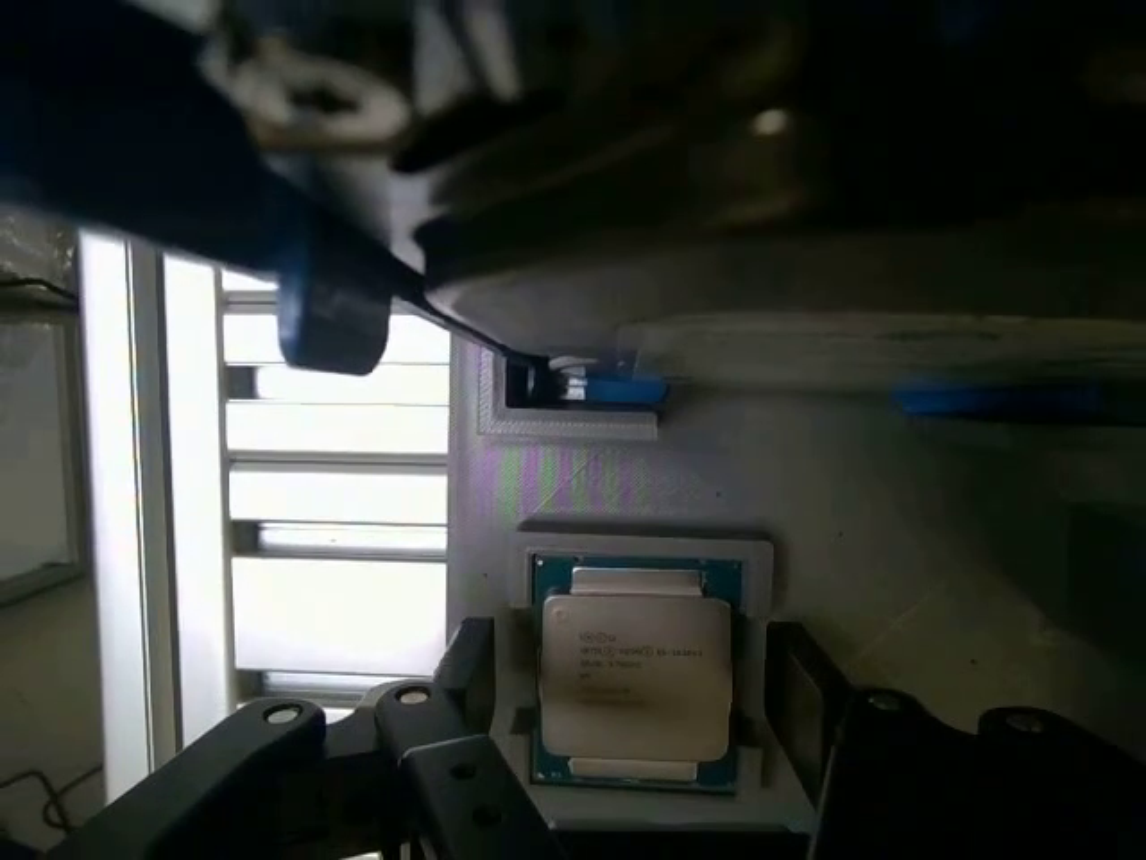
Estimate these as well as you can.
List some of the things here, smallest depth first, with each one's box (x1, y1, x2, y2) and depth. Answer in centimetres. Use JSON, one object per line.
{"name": "silver computer processor", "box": [539, 572, 732, 776], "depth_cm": 15.5}
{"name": "blue plastic part", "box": [584, 373, 670, 407], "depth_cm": 15.7}
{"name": "blue plastic part", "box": [530, 554, 743, 796], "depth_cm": 15.9}

